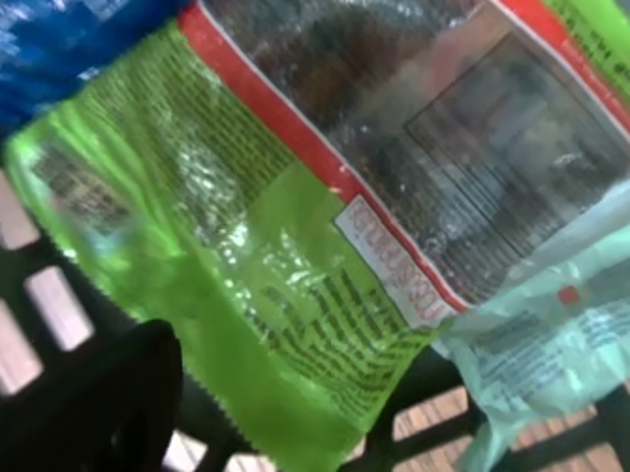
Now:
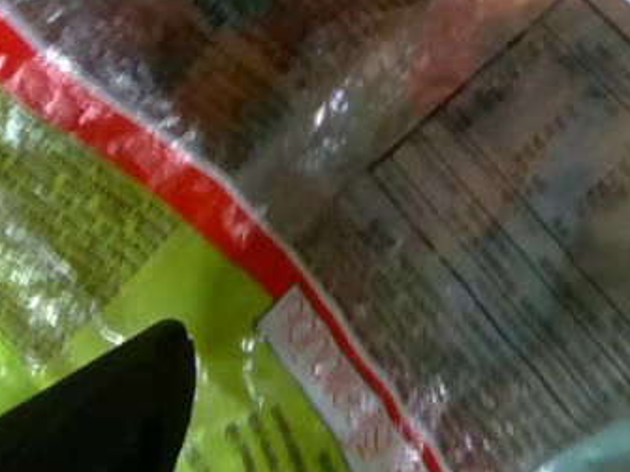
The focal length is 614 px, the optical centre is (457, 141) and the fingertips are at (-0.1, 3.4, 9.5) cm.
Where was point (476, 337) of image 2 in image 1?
[463, 211]
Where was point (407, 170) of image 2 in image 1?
[424, 126]
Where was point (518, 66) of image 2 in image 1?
[482, 73]
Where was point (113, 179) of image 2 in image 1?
[264, 131]
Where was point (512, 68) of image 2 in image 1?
[479, 74]
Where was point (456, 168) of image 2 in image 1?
[449, 124]
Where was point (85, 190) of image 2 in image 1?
[249, 136]
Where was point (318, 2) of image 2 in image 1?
[380, 40]
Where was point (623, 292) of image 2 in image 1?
[540, 185]
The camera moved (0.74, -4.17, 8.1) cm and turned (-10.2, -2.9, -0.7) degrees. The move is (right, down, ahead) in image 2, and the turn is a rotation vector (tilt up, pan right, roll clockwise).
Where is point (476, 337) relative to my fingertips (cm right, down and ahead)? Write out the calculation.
In image 1: (463, 211)
Lens distortion: small
With the camera's turn undone = (463, 211) rotated by (10.2, 2.9, 0.7) degrees = (494, 102)
Parallax in y = 102 - 337 = -235 px
Pixels from centre = 102 - 141 = -39 px
Depth = (focal length * move down - pixels from centre * move ahead) / parallax = (614 * (-4.17) - (-39) * 8.1) / (-235) = (-2560.38 - (-315.9)) / (-235) = -2244.48 / (-235) = 9.6 cm
Right of the camera = (x - centre x) * depth / focal length = (476 - 457) * 9.6 / 614 = 0.3 cm
Down from the camera = (y - centre y) * depth / focal length = (337 - 141) * 9.6 / 614 = 3.1 cm
Offset = (right, down, depth) - fingertips = (0.3, 3.1, 9.6) - (-0.1, 3.4, 9.5) = (0.4, -0.3, 0.1) cm
Is that point where the fingertips would close? yes
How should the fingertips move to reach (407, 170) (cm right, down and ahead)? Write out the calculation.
In image 1: (424, 126)
Lens distortion: small
With the camera's turn undone = (424, 126) rotated by (10.2, 2.9, 0.7) degrees = (456, 15)
Parallax in y = 15 - 170 = -155 px
Pixels from centre = 15 - 141 = -126 px
Depth = (focal length * move down - pixels from centre * move ahead) / parallax = (614 * (-4.17) - (-126) * 8.1) / (-155) = (-2560.38 - (-1020.6)) / (-155) = -1539.78 / (-155) = 9.9 cm
Right of the camera = (x - centre x) * depth / focal length = (407 - 457) * 9.9 / 614 = -0.8 cm
Down from the camera = (y - centre y) * depth / focal length = (170 - 141) * 9.9 / 614 = 0.5 cm
Offset = (right, down, depth) - fingertips = (-0.8, 0.5, 9.9) - (-0.1, 3.4, 9.5) = (-0.7, -2.9, 0.4) cm
Is that point where the fingertips would close? no
